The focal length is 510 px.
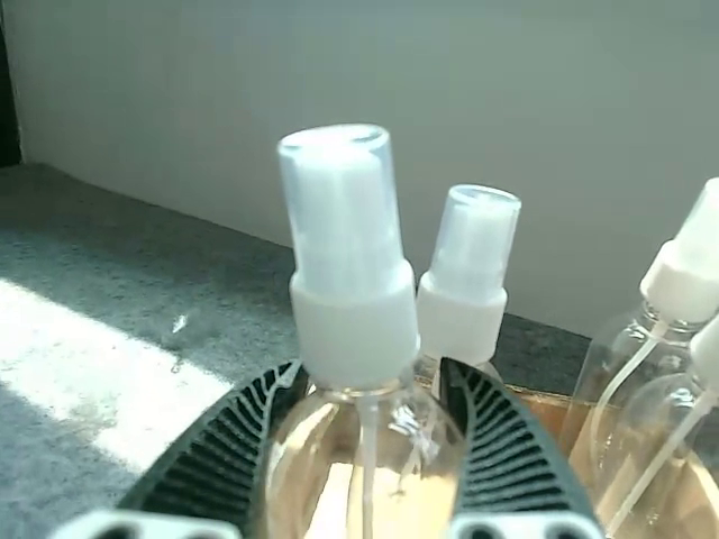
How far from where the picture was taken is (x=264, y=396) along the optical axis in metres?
0.106

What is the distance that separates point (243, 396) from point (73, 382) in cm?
21.0

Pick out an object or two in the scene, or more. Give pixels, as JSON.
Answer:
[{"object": "capped bottle", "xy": [343, 258]}]

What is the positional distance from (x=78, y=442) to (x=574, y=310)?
1.025 feet

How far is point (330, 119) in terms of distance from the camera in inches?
15.92

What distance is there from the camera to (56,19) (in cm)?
48.1

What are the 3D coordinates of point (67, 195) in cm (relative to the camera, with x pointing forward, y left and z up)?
(52.0, 31.1, 7.6)

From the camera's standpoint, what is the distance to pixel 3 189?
0.520 metres

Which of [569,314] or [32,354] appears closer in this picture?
[32,354]

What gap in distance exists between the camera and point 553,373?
1.054ft

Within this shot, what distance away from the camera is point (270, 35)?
1.299 feet

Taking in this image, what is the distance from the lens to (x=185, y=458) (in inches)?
3.41

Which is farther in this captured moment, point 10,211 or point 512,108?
point 10,211

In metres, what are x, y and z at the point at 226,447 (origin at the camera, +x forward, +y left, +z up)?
(0.092, 0.026, -0.032)

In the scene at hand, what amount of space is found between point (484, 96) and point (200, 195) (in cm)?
28.4

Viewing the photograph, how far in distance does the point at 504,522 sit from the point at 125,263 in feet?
1.297

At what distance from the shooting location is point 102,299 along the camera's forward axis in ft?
1.142

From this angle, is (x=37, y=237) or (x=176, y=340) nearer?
(x=176, y=340)
